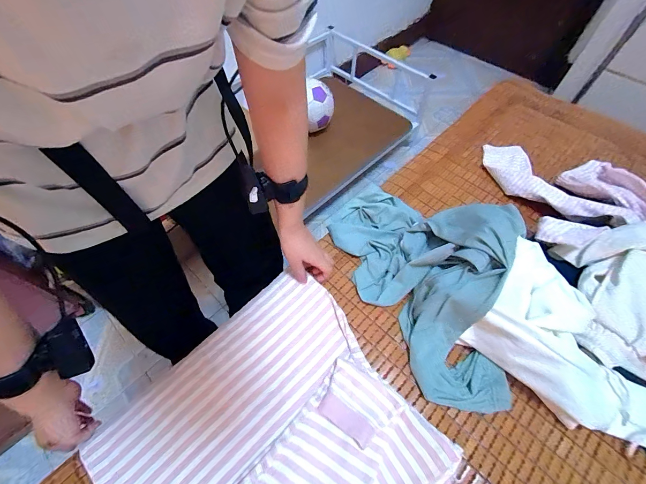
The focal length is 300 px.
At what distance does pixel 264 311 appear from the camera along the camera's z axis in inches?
21.32

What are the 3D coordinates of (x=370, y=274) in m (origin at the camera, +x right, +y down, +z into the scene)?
(0.091, 0.062, 0.563)

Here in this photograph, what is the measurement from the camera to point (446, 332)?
48.5 centimetres

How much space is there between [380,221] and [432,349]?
0.26 metres

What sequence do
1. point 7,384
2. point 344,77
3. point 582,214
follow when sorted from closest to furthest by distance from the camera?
point 7,384, point 582,214, point 344,77

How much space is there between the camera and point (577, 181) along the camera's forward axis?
0.67 meters

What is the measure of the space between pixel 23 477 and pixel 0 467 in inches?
3.16

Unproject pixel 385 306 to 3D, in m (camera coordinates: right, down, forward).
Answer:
(0.113, 0.117, 0.542)

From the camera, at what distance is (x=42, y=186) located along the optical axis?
331 millimetres

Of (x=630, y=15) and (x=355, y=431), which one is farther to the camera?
(x=630, y=15)

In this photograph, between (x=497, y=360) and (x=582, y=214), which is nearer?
(x=497, y=360)

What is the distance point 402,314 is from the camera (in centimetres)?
53.5

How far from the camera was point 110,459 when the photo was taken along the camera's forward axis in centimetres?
42.5

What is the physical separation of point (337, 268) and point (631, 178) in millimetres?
656

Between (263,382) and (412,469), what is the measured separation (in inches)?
9.72

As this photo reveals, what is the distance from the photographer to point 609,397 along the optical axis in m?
0.44

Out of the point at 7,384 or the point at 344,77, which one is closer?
the point at 7,384

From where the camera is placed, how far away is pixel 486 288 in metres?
0.45

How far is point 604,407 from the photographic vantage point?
0.43 m

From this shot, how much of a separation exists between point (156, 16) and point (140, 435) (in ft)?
1.74

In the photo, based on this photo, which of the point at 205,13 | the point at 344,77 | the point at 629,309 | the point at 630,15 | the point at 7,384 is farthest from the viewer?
the point at 344,77

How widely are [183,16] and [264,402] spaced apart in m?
0.48

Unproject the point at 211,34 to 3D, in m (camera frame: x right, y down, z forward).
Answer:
(-0.080, -0.150, 0.215)
